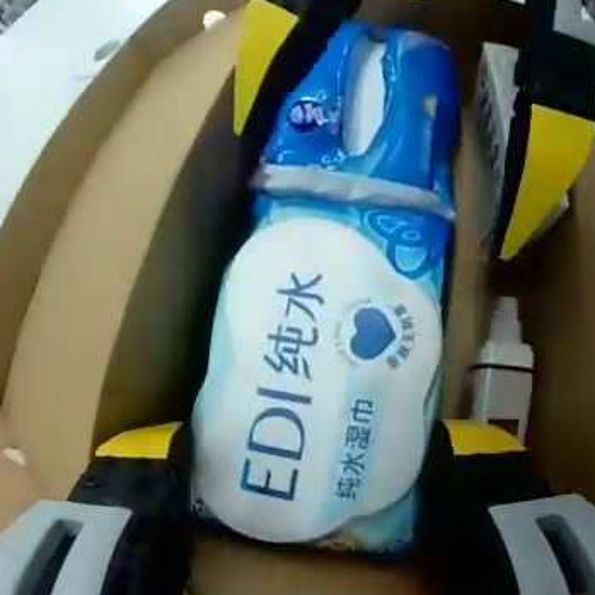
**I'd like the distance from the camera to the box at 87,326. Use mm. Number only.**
107

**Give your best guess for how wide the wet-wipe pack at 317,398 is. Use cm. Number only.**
7.3

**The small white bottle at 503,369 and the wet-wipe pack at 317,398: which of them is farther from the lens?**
small white bottle

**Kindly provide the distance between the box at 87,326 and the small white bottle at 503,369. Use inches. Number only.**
6.4

